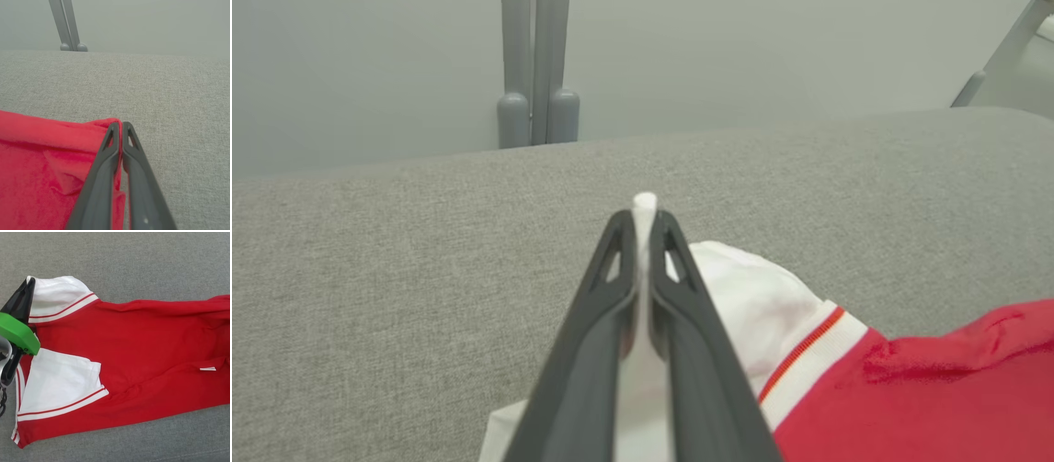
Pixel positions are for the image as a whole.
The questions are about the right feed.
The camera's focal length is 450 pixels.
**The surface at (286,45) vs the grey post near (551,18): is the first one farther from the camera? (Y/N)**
N.

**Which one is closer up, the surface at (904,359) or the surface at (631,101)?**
The surface at (904,359).

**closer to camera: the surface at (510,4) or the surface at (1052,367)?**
The surface at (1052,367).

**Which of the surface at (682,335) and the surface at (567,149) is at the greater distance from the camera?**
The surface at (567,149).

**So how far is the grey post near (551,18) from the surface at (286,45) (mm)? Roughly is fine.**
Approx. 276 millimeters.

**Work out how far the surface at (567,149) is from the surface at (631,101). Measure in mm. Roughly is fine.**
Approx. 380 millimeters.

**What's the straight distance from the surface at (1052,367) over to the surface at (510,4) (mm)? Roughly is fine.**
Approx. 538 millimeters.

